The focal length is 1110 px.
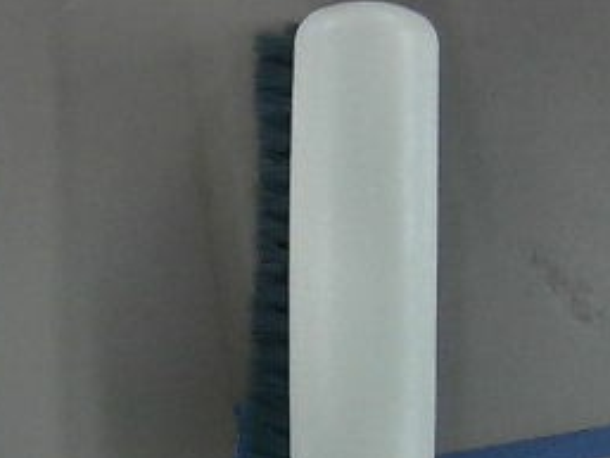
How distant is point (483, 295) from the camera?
33.9 cm

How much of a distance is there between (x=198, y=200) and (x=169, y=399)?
0.188ft

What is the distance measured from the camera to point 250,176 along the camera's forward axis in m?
0.32

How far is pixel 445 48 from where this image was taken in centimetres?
33.6

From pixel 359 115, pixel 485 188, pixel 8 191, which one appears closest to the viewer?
pixel 359 115

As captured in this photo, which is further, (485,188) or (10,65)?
(485,188)

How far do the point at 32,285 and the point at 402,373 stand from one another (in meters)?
0.10

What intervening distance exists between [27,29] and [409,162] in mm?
112

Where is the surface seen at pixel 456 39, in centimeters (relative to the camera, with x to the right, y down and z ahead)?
(4.4, -5.5, 33.7)

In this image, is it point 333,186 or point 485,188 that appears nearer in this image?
point 333,186

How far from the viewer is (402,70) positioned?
0.27 meters

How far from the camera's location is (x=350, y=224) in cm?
26.9

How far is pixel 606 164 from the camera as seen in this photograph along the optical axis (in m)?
0.35

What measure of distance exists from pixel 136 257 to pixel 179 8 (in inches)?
2.79

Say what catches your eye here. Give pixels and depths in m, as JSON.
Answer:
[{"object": "brush", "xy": [357, 326], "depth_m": 0.268}]

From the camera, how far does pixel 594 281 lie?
0.35 m

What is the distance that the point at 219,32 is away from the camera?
31.7 centimetres

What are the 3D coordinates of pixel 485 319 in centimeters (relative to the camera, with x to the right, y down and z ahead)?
(5.3, 2.7, 33.9)
